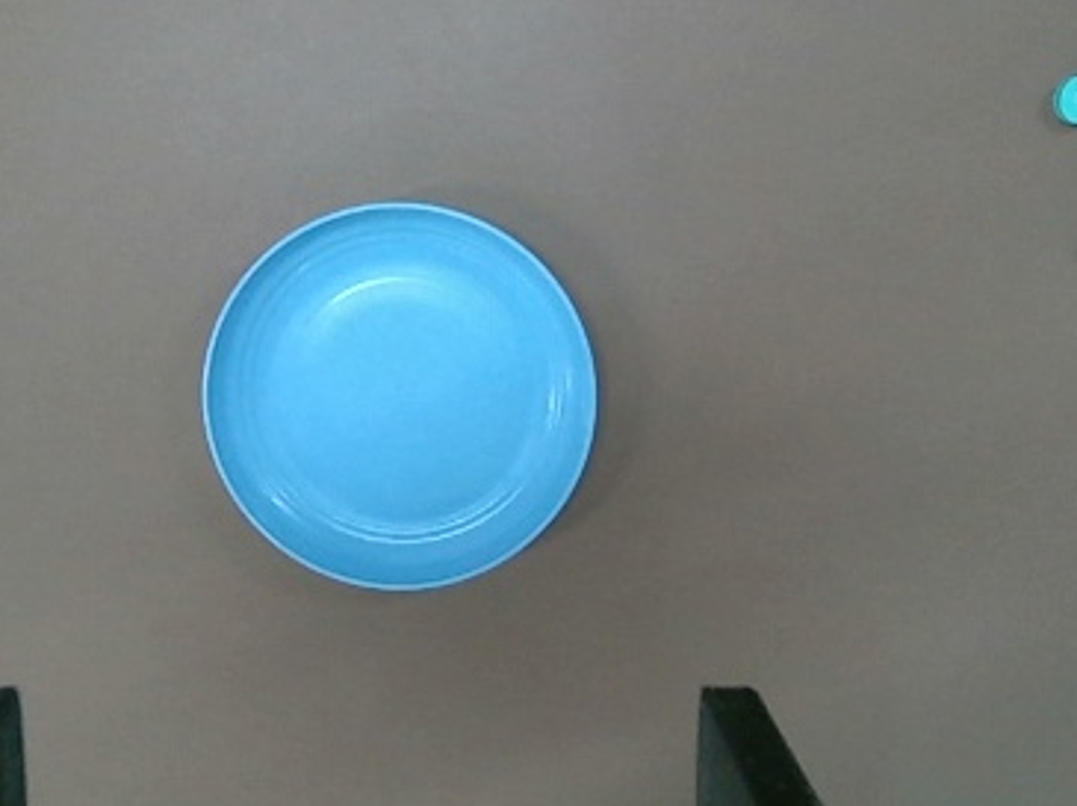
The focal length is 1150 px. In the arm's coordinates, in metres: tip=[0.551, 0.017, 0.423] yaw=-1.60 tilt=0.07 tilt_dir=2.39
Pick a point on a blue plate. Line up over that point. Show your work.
Blue plate: pixel (399, 367)
Where the gripper would land: (454, 285)
Offset right in the image ≈ -0.029 m
Offset up in the image ≈ -0.042 m
Image right, in the arm's axes = (cos(yaw), sin(yaw)) = (cos(-1.60), sin(-1.60)) = (-0.029, -1.000)
Image up, in the arm's axes = (-sin(yaw), cos(yaw)) = (1.000, -0.029)
Move = offset right × image right + offset up × image up = -0.029 × (-0.029, -1.000) + (-0.042) × (1.000, -0.029) = (-0.041, 0.030) m
Target = tip + move = (0.551, 0.017) + (-0.041, 0.030) = (0.510, 0.047) m
Length of the move = √((-0.041)² + 0.030²) = 0.051 m
Lined up before the move (within 0.02 m)? 0.051 ≥ 0.02, so no
